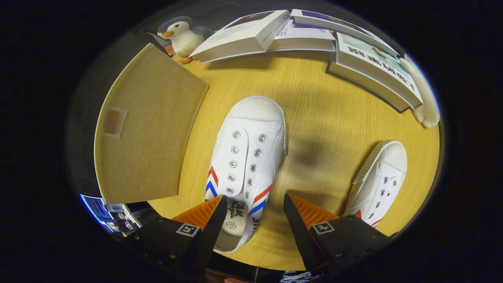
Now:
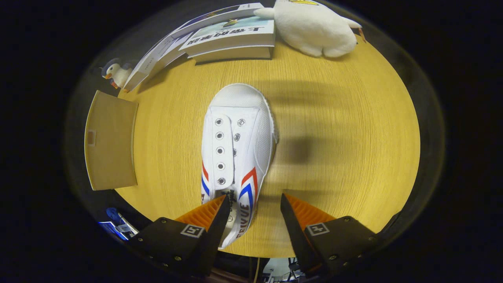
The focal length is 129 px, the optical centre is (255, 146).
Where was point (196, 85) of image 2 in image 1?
[337, 107]
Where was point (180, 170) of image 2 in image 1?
hidden
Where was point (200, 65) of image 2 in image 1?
[335, 78]
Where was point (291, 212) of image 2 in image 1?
on the gripper
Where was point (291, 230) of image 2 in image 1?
on the gripper
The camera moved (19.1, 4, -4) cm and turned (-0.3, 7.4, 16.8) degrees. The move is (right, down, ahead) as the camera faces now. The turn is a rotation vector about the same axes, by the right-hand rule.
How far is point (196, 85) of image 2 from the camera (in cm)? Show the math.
In image 1: (337, 107)
Lens distortion: too large to triangulate
Estimated depth ≈ 20.7 cm
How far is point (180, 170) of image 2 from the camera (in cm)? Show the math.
In image 1: hidden, so can't triangulate
Estimated depth ≈ 20.0 cm
